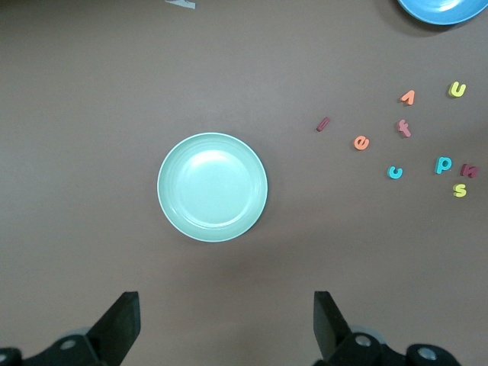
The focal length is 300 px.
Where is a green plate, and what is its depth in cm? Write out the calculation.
Location: (212, 182)
Edge pixels: (157, 187), (267, 187)
Size in pixels = 267 − 157 = 110 px
Real size ≈ 19.7 cm
Depth = focal length × real size / size in pixels = 300 × 19.7 / 110 = 53.7 cm
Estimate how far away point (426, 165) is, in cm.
55.0
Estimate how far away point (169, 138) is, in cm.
54.3
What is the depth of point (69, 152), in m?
0.545
